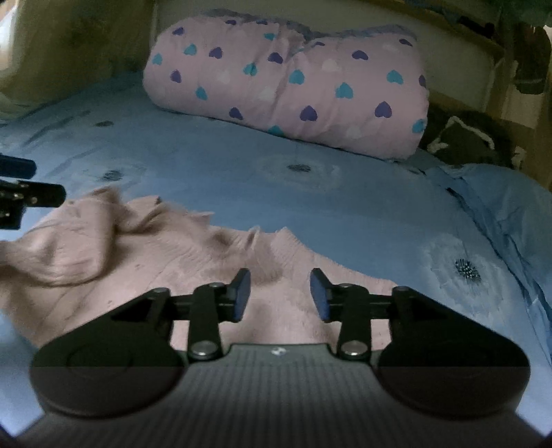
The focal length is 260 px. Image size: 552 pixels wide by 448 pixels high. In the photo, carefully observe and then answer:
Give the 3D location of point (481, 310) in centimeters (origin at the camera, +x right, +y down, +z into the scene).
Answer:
(25.9, 12.6, 23.8)

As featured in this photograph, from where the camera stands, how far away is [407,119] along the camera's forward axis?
54.2cm

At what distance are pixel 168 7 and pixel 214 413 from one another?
1.696 metres

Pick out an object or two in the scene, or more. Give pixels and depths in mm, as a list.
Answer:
- blue pillow [500,207]: 425 mm
- quilt [286,86]: 578 mm

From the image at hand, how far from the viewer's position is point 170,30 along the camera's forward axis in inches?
24.05

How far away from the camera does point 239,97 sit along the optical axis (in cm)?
61.5

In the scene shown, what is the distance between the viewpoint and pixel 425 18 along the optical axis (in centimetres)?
77.0

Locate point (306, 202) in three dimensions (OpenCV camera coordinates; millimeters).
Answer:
(40, -17, 399)

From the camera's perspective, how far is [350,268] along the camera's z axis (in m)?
0.283

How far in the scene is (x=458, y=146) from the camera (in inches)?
30.97

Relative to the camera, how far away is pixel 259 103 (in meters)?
0.610

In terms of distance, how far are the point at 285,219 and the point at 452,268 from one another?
25.5cm

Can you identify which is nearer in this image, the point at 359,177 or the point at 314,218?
the point at 314,218

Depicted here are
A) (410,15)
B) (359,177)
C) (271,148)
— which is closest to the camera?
(359,177)

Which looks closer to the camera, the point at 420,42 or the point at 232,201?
the point at 232,201

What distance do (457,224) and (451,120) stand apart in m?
0.698

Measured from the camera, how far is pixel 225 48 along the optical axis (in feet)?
1.942

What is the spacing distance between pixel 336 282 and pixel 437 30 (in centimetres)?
129.1
